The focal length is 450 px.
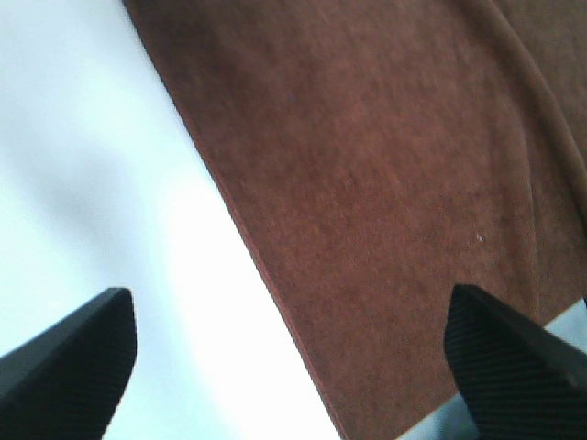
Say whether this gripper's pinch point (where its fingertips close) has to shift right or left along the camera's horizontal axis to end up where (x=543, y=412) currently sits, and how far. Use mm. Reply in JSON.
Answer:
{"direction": "right", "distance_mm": 45}

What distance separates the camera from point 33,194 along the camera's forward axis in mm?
215

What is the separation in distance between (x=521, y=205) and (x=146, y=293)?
235 mm

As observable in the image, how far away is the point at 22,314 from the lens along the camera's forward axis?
0.22 m

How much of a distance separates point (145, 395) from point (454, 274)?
195 millimetres

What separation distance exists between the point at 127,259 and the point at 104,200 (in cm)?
3.3

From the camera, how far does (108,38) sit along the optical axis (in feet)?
0.70

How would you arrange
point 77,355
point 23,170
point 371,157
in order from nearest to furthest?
1. point 77,355
2. point 23,170
3. point 371,157

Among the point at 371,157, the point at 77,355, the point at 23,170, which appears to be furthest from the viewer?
the point at 371,157

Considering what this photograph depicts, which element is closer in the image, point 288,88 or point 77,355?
point 77,355

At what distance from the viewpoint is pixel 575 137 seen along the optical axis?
11.59 inches

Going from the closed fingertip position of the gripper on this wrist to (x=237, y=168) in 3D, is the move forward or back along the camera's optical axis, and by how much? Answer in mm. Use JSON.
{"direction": "forward", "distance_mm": 118}

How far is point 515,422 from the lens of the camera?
91 mm

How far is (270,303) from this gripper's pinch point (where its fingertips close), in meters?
0.14

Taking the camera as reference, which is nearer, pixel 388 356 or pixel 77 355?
pixel 77 355

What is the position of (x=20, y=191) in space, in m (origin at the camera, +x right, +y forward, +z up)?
(-0.126, 0.213, 0.004)

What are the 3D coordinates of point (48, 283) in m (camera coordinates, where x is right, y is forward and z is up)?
(-0.119, 0.223, -0.041)

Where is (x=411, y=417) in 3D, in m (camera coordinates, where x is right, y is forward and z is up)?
(0.078, 0.296, -0.141)

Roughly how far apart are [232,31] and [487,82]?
0.15 m

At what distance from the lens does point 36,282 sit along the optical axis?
22.1cm

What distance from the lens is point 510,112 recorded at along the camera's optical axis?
280 mm

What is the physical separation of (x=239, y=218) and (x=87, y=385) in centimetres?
15.3

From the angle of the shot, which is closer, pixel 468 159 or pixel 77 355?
pixel 77 355

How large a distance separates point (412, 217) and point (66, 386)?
8.70 inches

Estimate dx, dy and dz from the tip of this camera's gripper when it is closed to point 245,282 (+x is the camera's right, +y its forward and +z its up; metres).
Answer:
(-0.026, 0.130, -0.014)

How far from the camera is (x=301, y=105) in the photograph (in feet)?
0.80

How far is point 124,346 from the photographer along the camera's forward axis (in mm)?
112
